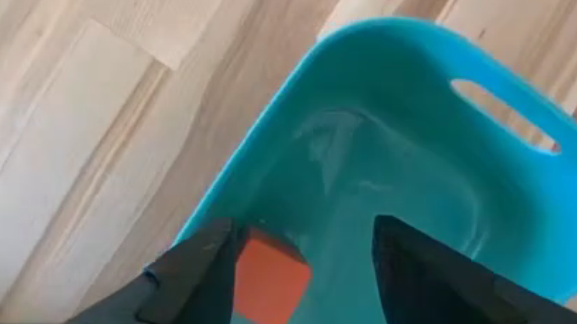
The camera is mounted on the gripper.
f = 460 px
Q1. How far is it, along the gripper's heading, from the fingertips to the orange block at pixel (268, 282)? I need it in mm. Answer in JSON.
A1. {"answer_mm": 56}

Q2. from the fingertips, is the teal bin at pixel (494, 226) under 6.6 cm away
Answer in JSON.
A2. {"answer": false}

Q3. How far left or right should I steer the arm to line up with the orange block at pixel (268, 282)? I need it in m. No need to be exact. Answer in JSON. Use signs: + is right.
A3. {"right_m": -0.01}

